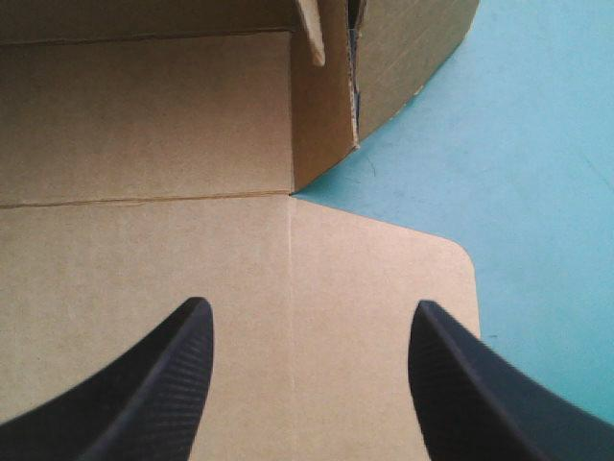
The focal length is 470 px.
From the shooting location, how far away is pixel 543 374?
245mm

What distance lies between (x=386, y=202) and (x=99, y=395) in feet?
0.672

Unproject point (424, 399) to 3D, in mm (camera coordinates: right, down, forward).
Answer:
(27, 43, 108)

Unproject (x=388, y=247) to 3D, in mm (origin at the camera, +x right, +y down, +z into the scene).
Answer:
(45, 21, 259)

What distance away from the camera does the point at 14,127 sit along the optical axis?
0.280 meters

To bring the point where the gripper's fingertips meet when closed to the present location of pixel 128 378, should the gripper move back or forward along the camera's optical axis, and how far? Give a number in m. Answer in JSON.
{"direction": "back", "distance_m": 0.041}

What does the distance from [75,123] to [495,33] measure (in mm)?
248

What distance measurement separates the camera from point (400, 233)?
260 mm

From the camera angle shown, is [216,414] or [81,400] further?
[216,414]

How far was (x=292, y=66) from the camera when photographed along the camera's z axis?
273 millimetres

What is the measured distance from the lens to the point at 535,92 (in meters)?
0.267

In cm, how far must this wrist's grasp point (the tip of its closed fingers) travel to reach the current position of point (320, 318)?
13.6

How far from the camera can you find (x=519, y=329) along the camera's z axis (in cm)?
24.9

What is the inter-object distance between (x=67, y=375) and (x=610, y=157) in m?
0.316

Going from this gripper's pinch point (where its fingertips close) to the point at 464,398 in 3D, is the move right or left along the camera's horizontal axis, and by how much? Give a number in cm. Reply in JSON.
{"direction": "right", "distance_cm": 2.7}

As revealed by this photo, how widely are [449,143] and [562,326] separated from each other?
0.368ft

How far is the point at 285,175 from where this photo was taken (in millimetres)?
268

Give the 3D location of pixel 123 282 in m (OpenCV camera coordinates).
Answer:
(-0.101, 0.041, 0.263)

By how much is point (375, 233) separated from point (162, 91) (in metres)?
0.148

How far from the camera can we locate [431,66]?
0.260 meters

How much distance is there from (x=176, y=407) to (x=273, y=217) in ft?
0.572

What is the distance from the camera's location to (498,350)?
0.248m

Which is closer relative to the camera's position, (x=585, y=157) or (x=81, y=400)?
(x=81, y=400)

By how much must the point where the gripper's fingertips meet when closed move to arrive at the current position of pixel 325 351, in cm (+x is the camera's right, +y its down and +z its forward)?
(0.9, 4.4, 13.0)

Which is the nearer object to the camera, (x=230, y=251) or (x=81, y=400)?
(x=81, y=400)
